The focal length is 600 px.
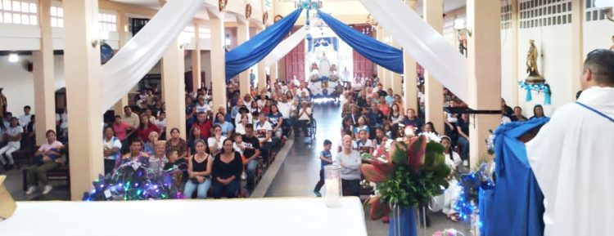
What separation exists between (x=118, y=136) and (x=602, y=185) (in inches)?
339

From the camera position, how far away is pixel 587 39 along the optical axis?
33.3 ft

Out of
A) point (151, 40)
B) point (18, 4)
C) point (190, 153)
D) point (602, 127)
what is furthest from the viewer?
point (18, 4)

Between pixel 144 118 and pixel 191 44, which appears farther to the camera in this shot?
pixel 191 44

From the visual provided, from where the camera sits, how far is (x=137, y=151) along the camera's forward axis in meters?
8.56

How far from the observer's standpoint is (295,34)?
17875mm

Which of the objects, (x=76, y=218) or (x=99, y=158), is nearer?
(x=76, y=218)

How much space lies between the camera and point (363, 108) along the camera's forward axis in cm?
1511

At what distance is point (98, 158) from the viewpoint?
7188mm

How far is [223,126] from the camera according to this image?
11.8m

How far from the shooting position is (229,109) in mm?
16406

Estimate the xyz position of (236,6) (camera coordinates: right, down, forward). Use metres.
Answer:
(-1.91, -3.03, 16.25)

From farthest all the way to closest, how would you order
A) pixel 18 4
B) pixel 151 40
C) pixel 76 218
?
pixel 18 4, pixel 151 40, pixel 76 218

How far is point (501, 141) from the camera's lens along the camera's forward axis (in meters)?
4.83

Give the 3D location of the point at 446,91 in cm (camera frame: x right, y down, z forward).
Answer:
(384, -74, 1656)

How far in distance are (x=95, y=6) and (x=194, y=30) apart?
13729mm

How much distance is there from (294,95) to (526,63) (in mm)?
9588

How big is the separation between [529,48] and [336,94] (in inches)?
579

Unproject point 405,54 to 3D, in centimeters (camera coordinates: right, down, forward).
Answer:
(206, -133, 1253)

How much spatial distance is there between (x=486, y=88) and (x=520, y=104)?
24.8 feet

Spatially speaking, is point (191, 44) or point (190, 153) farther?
point (191, 44)

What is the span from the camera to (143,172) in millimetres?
6742

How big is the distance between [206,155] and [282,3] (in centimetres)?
1844
